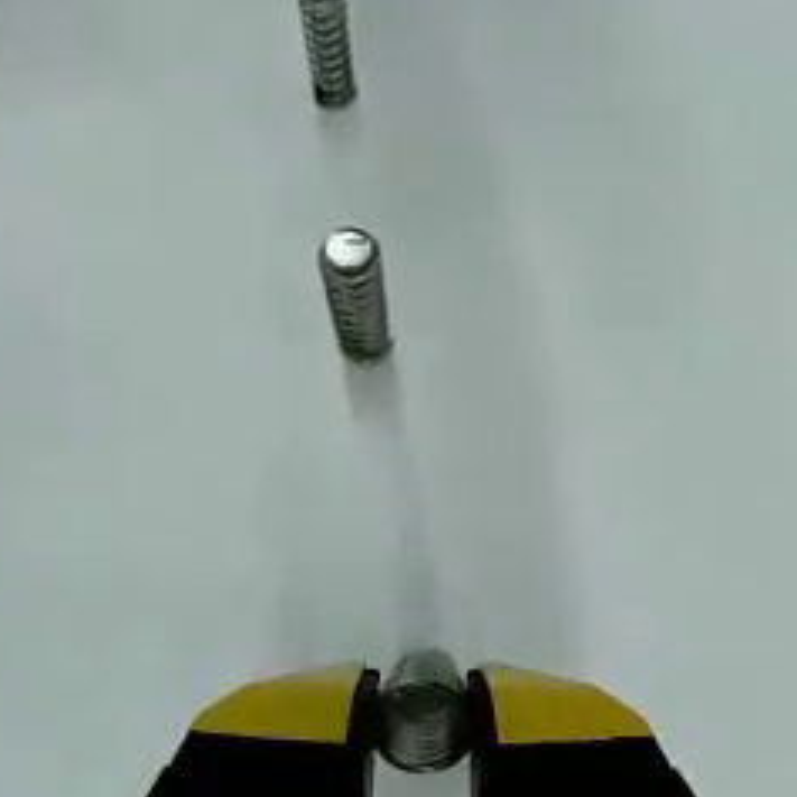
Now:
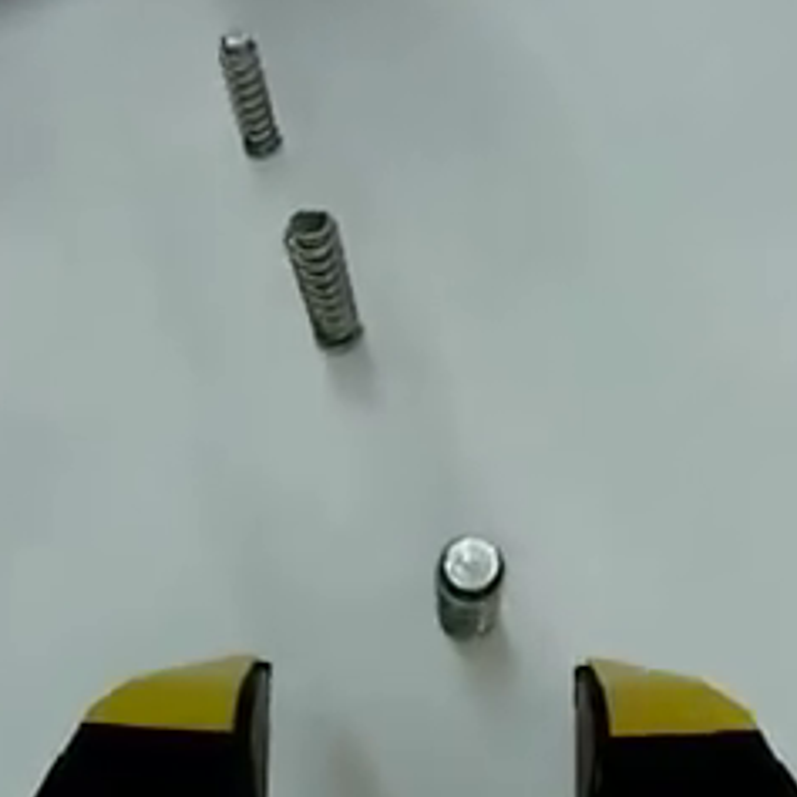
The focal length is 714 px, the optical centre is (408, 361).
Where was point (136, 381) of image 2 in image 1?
[150, 332]
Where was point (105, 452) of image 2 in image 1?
[105, 402]
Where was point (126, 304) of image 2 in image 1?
[156, 241]
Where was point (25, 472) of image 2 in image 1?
[21, 403]
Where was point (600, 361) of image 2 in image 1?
[633, 430]
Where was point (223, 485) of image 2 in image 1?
[215, 469]
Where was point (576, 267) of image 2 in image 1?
[637, 316]
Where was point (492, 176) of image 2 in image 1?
[575, 187]
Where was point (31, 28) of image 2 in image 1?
out of view
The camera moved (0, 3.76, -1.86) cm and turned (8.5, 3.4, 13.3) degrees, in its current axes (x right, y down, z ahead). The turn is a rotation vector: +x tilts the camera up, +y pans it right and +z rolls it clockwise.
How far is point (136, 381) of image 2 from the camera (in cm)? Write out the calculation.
In image 1: (150, 332)
Lens distortion: too large to triangulate
Depth ≈ 23.7 cm
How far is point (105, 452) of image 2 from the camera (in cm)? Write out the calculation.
In image 1: (105, 402)
Lens distortion: too large to triangulate
Depth ≈ 22.3 cm
